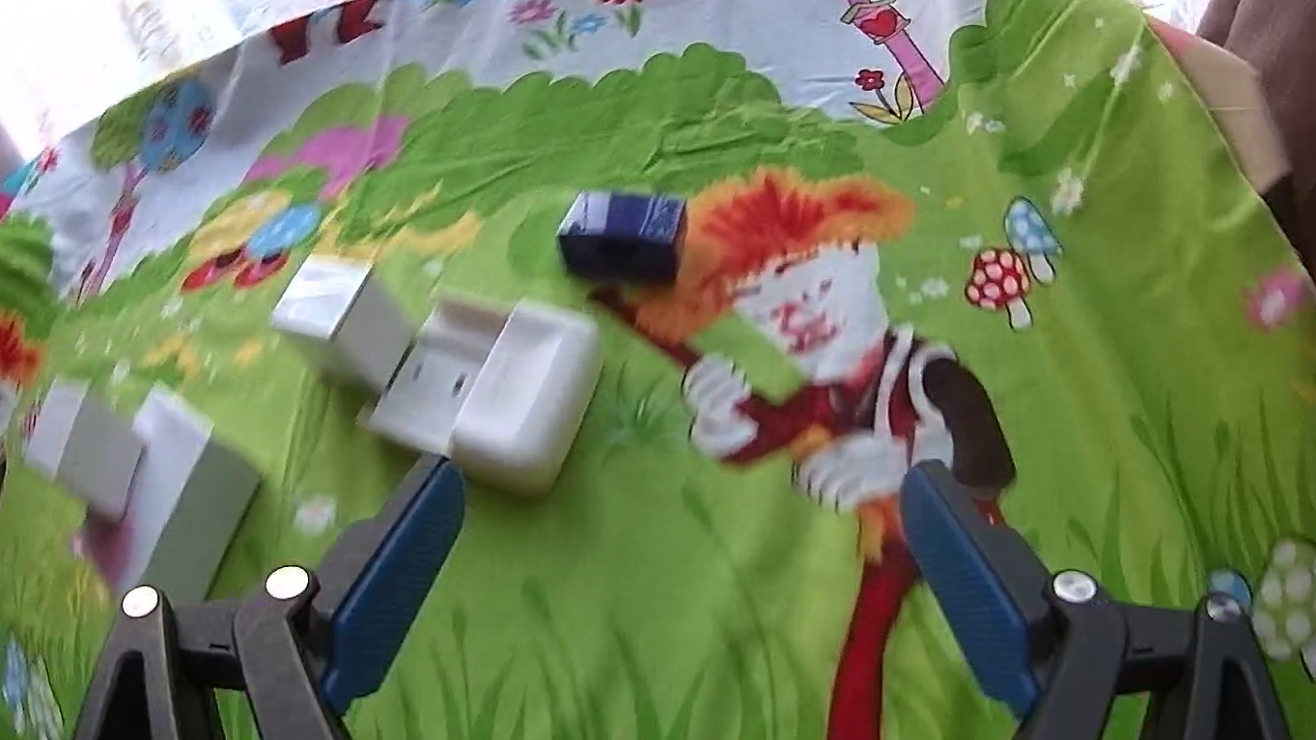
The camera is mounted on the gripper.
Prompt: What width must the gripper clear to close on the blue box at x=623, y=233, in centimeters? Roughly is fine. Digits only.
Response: 5

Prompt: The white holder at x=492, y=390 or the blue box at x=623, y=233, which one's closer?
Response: white holder

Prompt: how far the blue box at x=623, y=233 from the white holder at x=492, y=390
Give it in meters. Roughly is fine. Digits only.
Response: 0.08

